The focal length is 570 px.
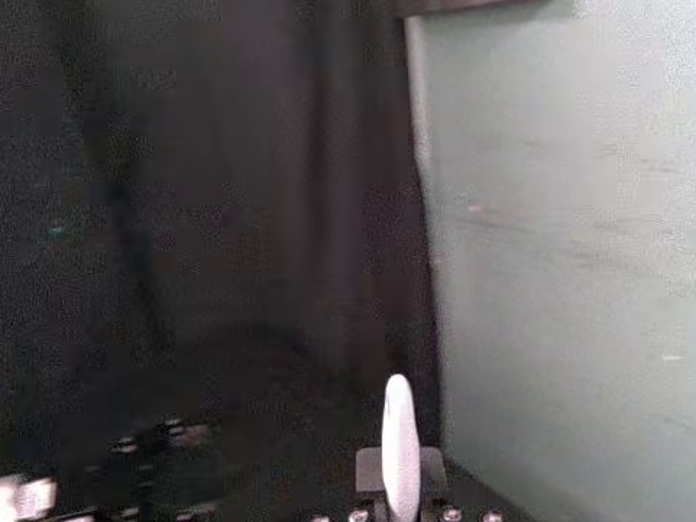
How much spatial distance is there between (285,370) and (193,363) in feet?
0.518

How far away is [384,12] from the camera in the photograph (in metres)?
0.859

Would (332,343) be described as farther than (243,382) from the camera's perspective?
Yes

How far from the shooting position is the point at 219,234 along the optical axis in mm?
934

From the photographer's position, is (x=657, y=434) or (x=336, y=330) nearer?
(x=657, y=434)

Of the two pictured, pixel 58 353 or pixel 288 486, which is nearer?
pixel 288 486

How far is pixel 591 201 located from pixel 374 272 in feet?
1.327

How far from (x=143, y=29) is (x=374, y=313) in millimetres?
590

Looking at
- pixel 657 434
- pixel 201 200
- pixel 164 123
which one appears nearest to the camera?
pixel 657 434

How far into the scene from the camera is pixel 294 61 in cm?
87.0

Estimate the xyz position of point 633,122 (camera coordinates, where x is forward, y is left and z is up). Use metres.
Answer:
(0.653, -0.333, 0.163)

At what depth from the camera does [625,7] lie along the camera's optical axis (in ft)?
2.038

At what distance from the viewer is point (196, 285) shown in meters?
0.951

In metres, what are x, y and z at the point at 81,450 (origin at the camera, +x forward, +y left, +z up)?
(0.749, 0.347, -0.247)

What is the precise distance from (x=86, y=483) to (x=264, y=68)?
61.7cm

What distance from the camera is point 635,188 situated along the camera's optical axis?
676 millimetres

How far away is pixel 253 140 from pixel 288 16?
7.60 inches

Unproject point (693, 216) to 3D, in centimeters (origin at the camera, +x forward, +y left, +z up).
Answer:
(63.0, -39.0, 5.1)

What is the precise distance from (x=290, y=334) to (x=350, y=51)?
1.631 feet

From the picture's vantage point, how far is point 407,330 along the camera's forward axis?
1.037 metres

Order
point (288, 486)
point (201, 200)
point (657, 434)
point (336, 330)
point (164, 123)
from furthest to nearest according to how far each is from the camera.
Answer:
point (336, 330) > point (201, 200) > point (164, 123) > point (657, 434) > point (288, 486)

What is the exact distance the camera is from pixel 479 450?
3.521 ft

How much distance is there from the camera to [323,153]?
92.9 cm
